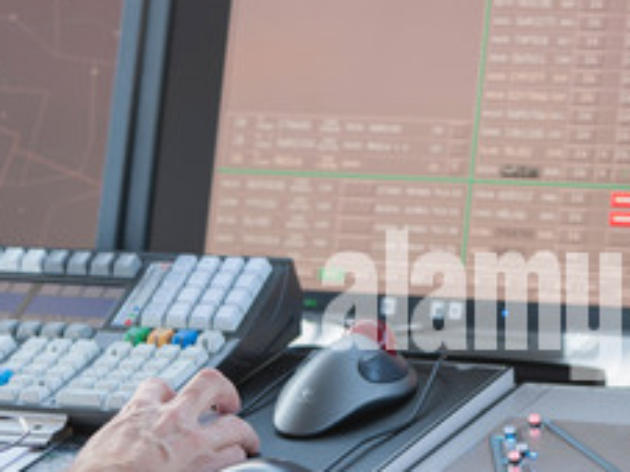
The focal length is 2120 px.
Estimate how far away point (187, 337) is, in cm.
139.8
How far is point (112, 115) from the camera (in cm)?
161.1
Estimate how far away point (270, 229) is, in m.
1.58
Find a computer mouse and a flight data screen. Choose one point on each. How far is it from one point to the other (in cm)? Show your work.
Computer mouse: at (342, 387), depth ≈ 131.5 cm
Flight data screen: at (445, 95), depth ≈ 156.7 cm
Difference across the image ≈ 21.9 cm
Depth difference = 156.7 - 131.5 = 25.2 cm
Straight-line distance = √(difference across the image² + depth difference²) = √(21.9² + 25.2²) = 33.4 cm
